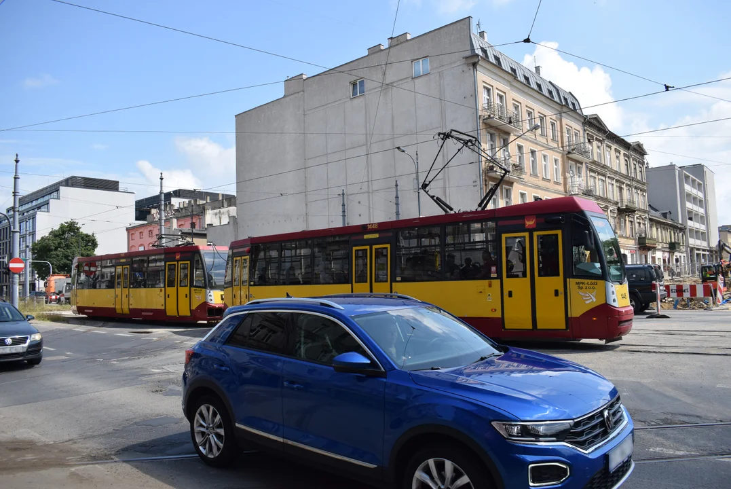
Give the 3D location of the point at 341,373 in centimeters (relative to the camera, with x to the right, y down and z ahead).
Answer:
(-18, 97, 428)

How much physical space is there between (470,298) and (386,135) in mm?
27173

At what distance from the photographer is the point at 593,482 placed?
11.4 feet

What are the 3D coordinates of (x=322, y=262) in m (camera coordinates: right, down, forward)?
(-1.24, 0.52, 16.39)

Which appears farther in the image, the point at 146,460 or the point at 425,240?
the point at 425,240

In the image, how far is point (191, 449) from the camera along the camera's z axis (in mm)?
6039

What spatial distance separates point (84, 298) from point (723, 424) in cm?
2987

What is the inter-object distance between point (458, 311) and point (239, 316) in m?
8.57

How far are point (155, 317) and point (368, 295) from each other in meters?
20.9

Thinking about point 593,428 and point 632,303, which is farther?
point 632,303

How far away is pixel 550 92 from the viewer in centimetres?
4656

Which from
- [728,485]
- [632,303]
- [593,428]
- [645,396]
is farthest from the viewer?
[632,303]

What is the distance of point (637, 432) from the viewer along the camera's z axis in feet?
19.4

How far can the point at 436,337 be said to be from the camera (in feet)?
15.7

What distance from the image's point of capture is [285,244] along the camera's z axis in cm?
1758

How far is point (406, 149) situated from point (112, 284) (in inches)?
786

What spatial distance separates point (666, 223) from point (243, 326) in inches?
3031

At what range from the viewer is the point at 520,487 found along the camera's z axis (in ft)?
10.8

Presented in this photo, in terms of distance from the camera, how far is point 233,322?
557cm

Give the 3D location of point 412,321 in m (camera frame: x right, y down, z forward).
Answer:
(0.40, 0.66, 4.89)

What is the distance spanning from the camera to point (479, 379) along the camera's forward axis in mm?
3865

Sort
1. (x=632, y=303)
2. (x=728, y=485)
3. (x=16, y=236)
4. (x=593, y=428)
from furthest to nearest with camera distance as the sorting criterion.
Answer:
(x=16, y=236)
(x=632, y=303)
(x=728, y=485)
(x=593, y=428)
